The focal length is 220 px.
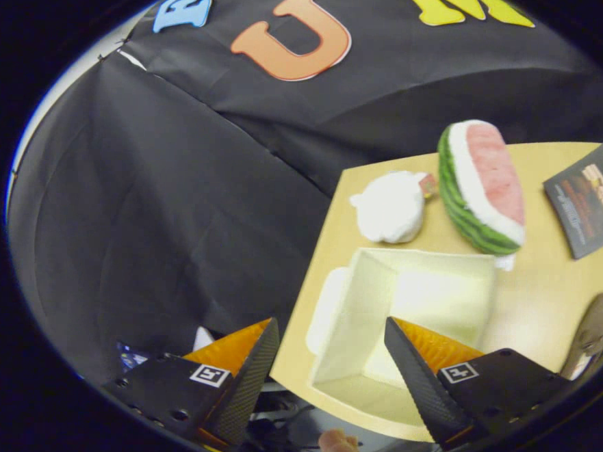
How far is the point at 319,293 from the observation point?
54.5cm

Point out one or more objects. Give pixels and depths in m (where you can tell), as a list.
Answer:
- dark booklet (600,196)
- white plush toy (391,206): 0.395 m
- watermelon-slice plush (484,186): 0.239 m
- wooden table (542,295)

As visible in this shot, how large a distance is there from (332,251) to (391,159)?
1.338ft

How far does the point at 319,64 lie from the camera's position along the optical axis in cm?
43.6

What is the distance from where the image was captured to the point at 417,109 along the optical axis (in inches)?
17.52

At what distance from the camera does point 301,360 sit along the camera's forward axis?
46.2 cm

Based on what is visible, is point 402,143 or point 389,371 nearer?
point 389,371

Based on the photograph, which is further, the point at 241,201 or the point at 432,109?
the point at 241,201

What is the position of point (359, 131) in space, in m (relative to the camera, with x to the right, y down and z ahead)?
(0.172, -0.341, 0.615)

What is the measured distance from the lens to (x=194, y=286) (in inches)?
34.05

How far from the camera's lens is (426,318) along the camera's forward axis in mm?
314

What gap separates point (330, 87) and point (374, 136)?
22.4 cm

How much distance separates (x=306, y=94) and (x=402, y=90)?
11.11 inches

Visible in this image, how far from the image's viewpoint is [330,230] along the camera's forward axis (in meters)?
0.641

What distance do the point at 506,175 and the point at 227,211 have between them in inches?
35.48

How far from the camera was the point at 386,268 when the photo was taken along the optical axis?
1.131 ft

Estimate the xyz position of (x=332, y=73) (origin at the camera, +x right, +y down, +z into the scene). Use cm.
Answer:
(6.0, -47.1, 45.0)

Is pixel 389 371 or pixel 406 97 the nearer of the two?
pixel 389 371
